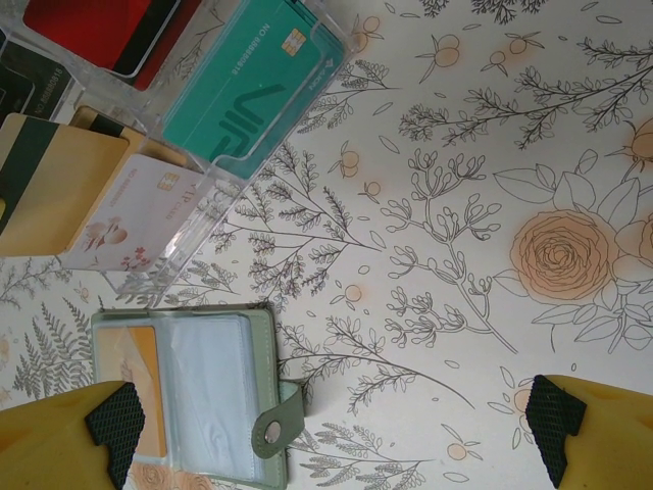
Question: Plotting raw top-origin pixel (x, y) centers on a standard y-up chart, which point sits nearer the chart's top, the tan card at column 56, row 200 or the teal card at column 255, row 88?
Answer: the tan card

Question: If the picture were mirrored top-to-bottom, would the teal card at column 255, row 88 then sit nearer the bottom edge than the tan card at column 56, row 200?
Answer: yes

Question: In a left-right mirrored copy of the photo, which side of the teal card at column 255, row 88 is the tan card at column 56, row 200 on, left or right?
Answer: right

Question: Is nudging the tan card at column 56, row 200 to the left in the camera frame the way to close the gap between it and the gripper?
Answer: no

